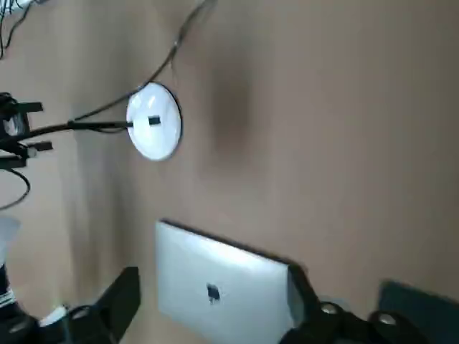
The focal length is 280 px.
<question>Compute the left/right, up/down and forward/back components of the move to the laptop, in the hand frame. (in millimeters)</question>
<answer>right by 12, then down by 184, then forward by 291</answer>
